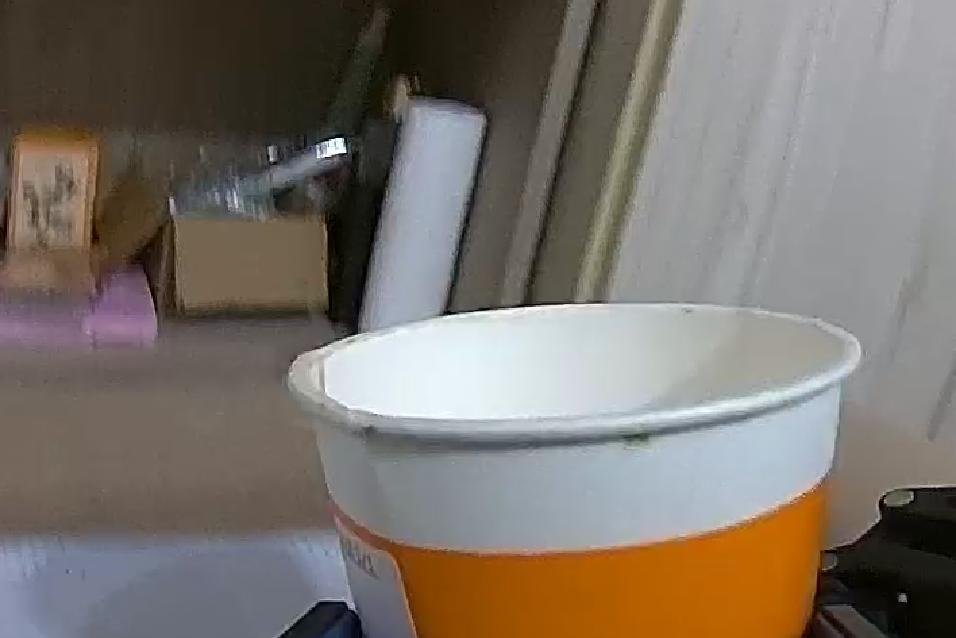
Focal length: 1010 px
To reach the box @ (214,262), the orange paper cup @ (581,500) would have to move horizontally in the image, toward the left.
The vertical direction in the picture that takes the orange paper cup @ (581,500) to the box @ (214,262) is up.
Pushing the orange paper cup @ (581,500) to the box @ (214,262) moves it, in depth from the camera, farther
